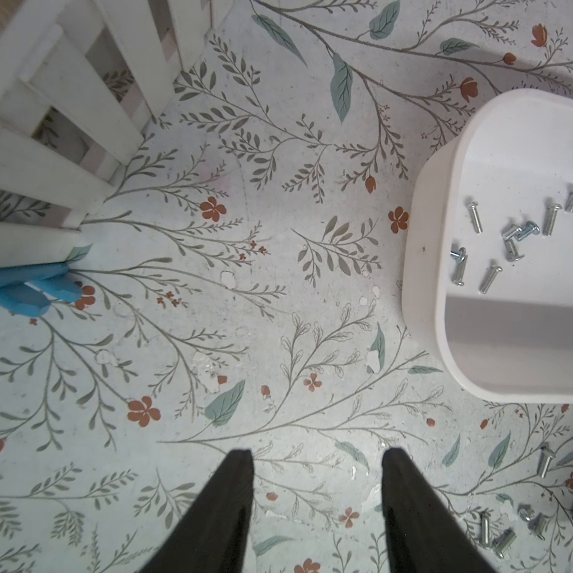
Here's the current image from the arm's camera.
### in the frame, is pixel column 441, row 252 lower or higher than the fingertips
In the frame, pixel column 441, row 252 appears higher than the fingertips.

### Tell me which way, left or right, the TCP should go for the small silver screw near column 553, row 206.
The small silver screw near column 553, row 206? right.

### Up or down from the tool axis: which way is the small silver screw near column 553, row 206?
Shift up.

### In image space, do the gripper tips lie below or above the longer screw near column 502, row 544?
The gripper tips appear above the longer screw near column 502, row 544 in the image.

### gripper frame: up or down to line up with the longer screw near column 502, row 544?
Move the gripper down.

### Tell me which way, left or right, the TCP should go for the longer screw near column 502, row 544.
The longer screw near column 502, row 544? right.

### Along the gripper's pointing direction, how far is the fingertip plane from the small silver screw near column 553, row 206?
18.6 cm in the pointing direction.

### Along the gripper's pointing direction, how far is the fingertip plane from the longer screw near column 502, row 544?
8.7 cm.

